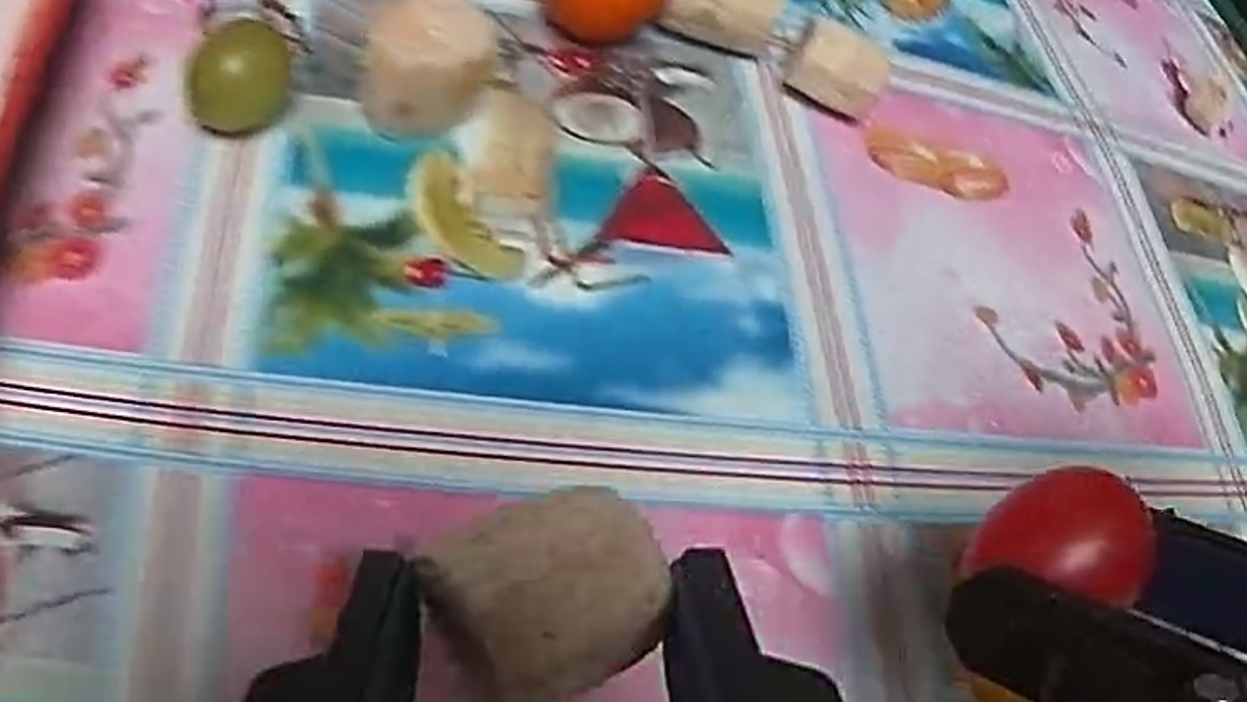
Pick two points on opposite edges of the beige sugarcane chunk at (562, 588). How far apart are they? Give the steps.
Actual span ≈ 2.7 cm
Edges: (448, 644), (658, 542)
Span in pixels = √((658 - 448)² + (644 - 542)²) = 233 px
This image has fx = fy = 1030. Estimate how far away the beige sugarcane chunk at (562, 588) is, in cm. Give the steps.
Depth = focal length · actual span / span in pixels = 1030 · 2.7 / 233 = 11.9 cm
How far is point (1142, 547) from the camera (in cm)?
15.4
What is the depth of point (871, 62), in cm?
27.6
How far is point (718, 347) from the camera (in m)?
0.230
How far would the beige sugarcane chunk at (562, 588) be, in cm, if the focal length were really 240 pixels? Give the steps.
Depth = focal length · actual span / span in pixels = 240 · 2.7 / 233 = 2.8 cm
